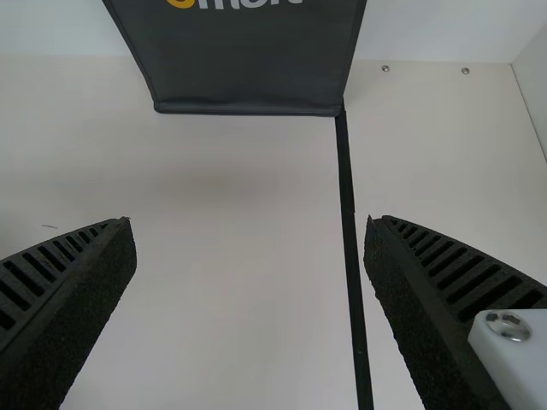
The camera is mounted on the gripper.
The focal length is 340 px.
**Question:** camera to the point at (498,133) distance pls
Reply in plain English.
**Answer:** The estimated depth of the point at (498,133) from the camera is 52.2 centimeters.

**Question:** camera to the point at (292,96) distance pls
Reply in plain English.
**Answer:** The estimated depth of the point at (292,96) from the camera is 50.6 centimeters.

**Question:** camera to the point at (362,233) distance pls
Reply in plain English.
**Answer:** The estimated depth of the point at (362,233) from the camera is 45.6 centimeters.

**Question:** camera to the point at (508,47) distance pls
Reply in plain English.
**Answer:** The estimated depth of the point at (508,47) from the camera is 54.8 centimeters.

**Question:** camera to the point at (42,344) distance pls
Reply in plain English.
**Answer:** The estimated depth of the point at (42,344) from the camera is 6.5 centimeters.

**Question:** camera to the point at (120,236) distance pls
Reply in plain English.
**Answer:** The estimated depth of the point at (120,236) from the camera is 10.2 centimeters.

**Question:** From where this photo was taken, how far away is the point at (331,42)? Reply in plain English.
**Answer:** The point at (331,42) has a depth from the camera of 42.0 centimeters.

